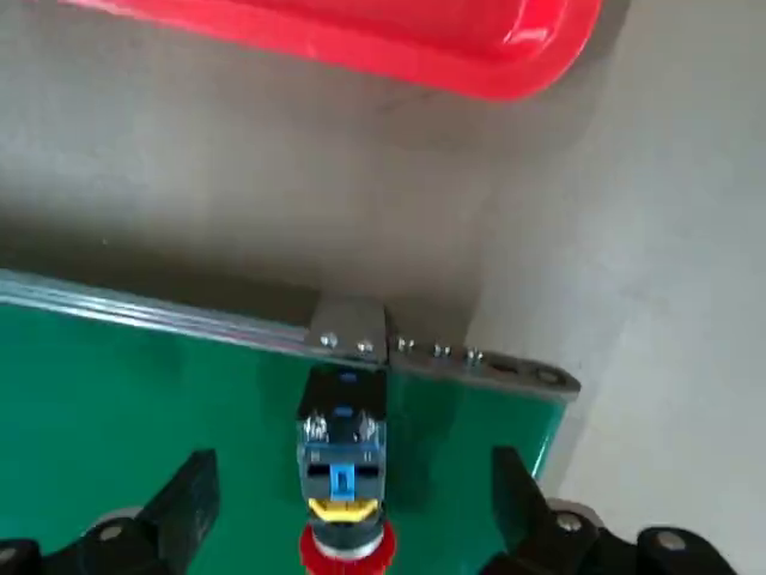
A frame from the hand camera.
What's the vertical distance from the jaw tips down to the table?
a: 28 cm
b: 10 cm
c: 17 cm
b: 10 cm
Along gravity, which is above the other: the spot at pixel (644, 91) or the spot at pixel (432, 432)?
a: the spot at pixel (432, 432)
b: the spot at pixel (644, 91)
a: the spot at pixel (432, 432)
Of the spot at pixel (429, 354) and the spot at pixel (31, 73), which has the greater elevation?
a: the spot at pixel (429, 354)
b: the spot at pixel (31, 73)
a: the spot at pixel (429, 354)
